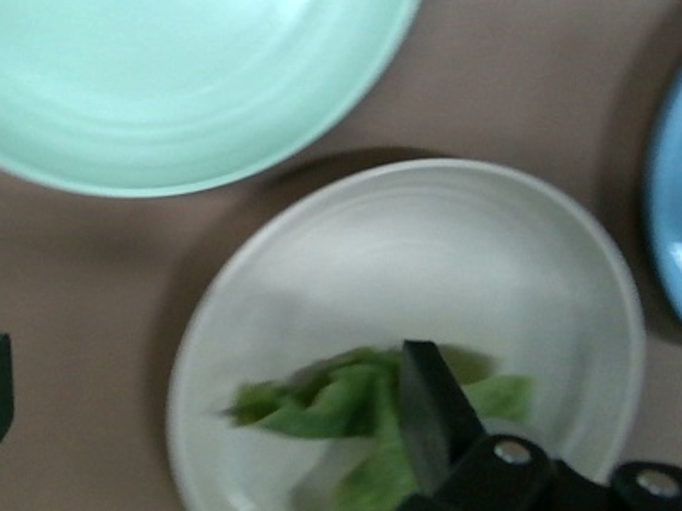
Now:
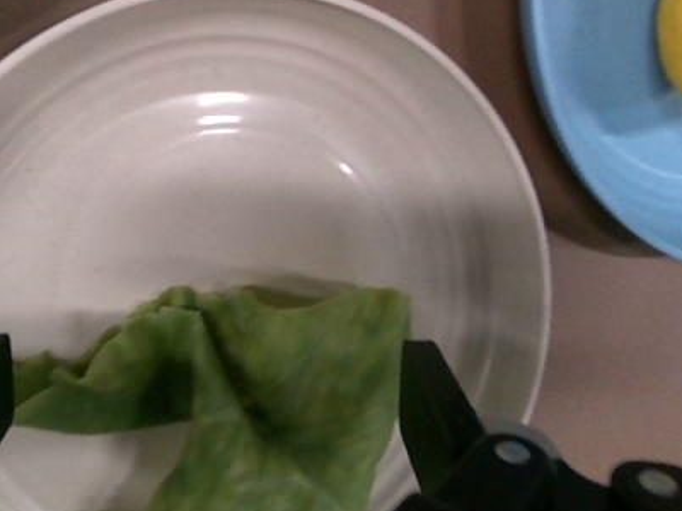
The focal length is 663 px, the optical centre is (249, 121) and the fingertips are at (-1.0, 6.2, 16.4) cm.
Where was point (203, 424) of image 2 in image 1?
[382, 448]
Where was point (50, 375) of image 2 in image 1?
[279, 400]
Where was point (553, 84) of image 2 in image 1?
[663, 217]
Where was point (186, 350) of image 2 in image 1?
[375, 397]
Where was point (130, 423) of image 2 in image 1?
[328, 435]
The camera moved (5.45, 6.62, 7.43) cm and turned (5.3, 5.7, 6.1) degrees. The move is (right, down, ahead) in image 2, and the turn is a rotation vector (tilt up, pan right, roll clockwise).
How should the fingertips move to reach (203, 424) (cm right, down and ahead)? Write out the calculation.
In image 1: (382, 448)
Lens distortion: small
Without the rotation = (382, 448) rotated by (-5.3, -5.7, -6.1) degrees = (358, 508)
Parallax in x = 358 − 203 = 155 px
Pixels from centre = 358 − 249 = 109 px
Depth = (focal length × move right − pixels from centre × move ahead) ÷ parallax = (663 × 5.45 − 109 × 7.43) ÷ 155 = (3613.35 − 809.87) ÷ 155 = 2803.48 ÷ 155 = 18.1 cm
Right of the camera = (x − centre x) × depth ÷ focal length = (203 − 249) × 18.1 ÷ 663 = -1.3 cm
Down from the camera = (y − centre y) × depth ÷ focal length = (424 − 121) × 18.1 ÷ 663 = 8.3 cm
Offset = (right, down, depth) − fingertips = (-1.3, 8.3, 18.1) − (-1.0, 6.2, 16.4) = (-0.3, 2.1, 1.7) cm
Between the fingers? no
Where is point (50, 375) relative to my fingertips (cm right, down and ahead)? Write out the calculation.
In image 1: (279, 400)
Lens distortion: small
Without the rotation = (279, 400) rotated by (-5.3, -5.7, -6.1) degrees = (247, 473)
Parallax in x = 247 − 50 = 197 px
Pixels from centre = 247 − 249 = -2 px
Depth = (focal length × move right − pixels from centre × move ahead) ÷ parallax = (663 × 5.45 − (-2) × 7.43) ÷ 197 = (3613.35 − (-14.86)) ÷ 197 = 3628.21 ÷ 197 = 18.4 cm
Right of the camera = (x − centre x) × depth ÷ focal length = (50 − 249) × 18.4 ÷ 663 = -5.5 cm
Down from the camera = (y − centre y) × depth ÷ focal length = (375 − 121) × 18.4 ÷ 663 = 7.0 cm
Offset = (right, down, depth) − fingertips = (-5.5, 7.0, 18.4) − (-1.0, 6.2, 16.4) = (-4.5, 0.8, 2.0) cm
Between the fingers? no
